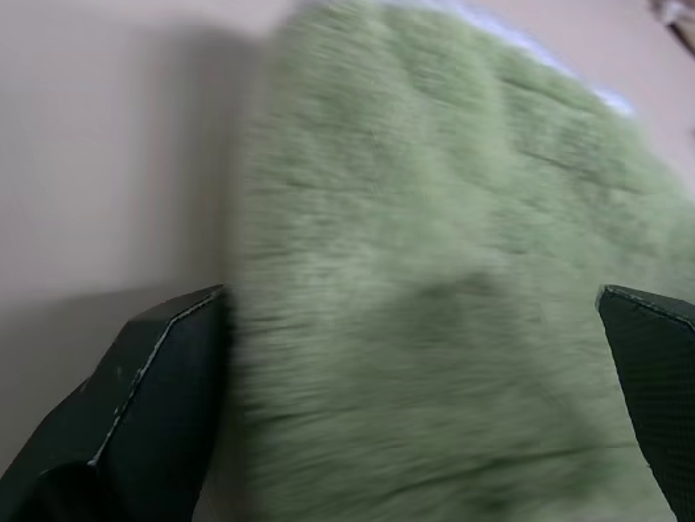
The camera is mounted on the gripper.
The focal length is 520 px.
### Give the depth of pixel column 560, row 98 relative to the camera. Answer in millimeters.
About 154 millimeters.

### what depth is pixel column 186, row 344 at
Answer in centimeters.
Around 7.5 centimeters.

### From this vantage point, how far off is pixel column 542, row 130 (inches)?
The depth is 5.6 inches.

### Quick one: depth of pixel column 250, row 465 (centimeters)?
Pixel column 250, row 465 sits about 7.7 centimeters away.

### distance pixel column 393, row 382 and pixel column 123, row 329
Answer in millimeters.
Roughly 43 millimeters in a straight line.

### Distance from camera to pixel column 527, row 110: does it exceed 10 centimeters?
yes

